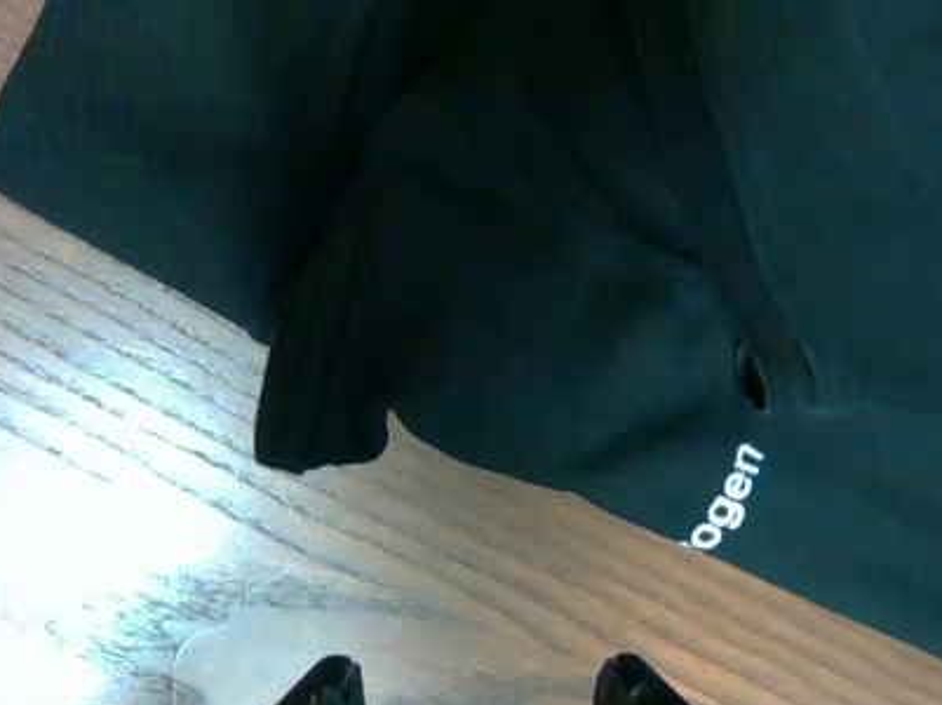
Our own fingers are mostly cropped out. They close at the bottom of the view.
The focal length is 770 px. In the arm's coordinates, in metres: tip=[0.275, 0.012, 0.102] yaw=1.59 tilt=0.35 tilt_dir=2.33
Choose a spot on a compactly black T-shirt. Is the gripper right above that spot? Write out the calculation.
Compactly black T-shirt: at (762, 262)
Going straight down, the gripper lands at: (363, 456)
Gap right in the image ≈ 0.104 m
Gap up in the image ≈ 0.052 m
Image right, in the arm's axes = (cos(yaw), sin(yaw)) = (cos(1.59), sin(1.59)) = (-0.019, 1.000)
Image up, in the arm's axes = (-sin(yaw), cos(yaw)) = (-1.000, -0.019)
Move = gap right × image right + gap up × image up = 0.104 × (-0.019, 1.000) + 0.052 × (-1.000, -0.019) = (-0.054, 0.103) m
New position = tip + move = (0.275, 0.012) + (-0.054, 0.103) = (0.221, 0.115) m
Length of the move = √((-0.054)² + 0.103²) = 0.116 m
Lined up (within 0.02 m)? 0.116 ≥ 0.02, so no
